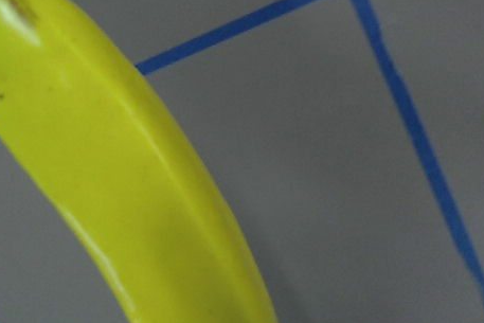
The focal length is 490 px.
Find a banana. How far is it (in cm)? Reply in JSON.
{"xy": [68, 105], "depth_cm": 11.9}
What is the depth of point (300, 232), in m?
0.354
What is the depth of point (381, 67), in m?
0.313
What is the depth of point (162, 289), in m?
0.124
